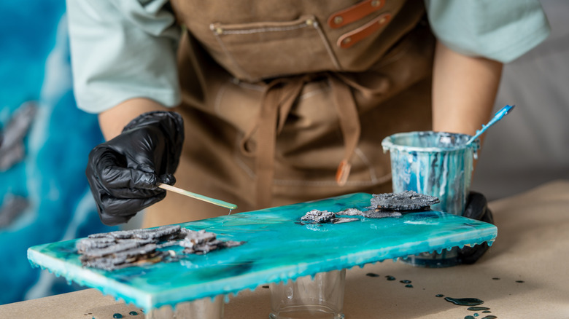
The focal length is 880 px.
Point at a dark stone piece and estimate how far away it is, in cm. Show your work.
Pixel: (403, 201)
Edges: (371, 202), (438, 201)
Apparent size = √((438 − 371)² + (202 − 201)²) = 67 px
Physical size ≈ 6.6 cm
Depth = focal length × physical size ÷ apparent size = 880 × 6.6 ÷ 67 = 86.7 cm
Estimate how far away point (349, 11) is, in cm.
101.4
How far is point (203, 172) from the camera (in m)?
1.196
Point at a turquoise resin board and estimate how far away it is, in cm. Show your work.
Pixel: (268, 251)
Edges: (31, 262), (491, 226)
Apparent size = √((491 − 31)² + (262 − 226)²) = 461 px
Physical size ≈ 40.3 cm
Depth = focal length × physical size ÷ apparent size = 880 × 40.3 ÷ 461 = 76.9 cm
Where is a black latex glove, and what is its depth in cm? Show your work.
Pixel: (135, 166)
Edges: (100, 217), (174, 113)
Apparent size = √((174 − 100)² + (217 − 113)²) = 128 px
Physical size ≈ 13.3 cm
Depth = focal length × physical size ÷ apparent size = 880 × 13.3 ÷ 128 = 91.4 cm
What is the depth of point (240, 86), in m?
1.140
